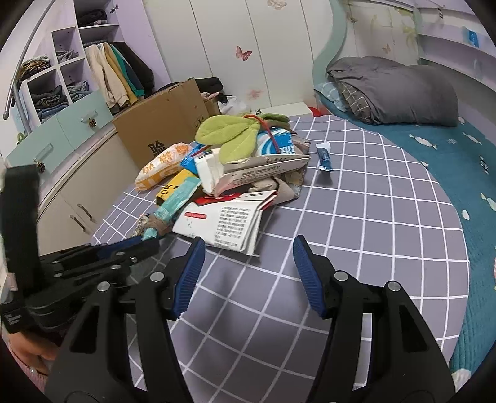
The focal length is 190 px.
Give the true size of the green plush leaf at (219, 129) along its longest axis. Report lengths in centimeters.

6

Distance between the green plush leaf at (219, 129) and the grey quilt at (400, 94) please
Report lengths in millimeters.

1033

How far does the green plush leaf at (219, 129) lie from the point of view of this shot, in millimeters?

195

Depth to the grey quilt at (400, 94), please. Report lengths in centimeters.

66

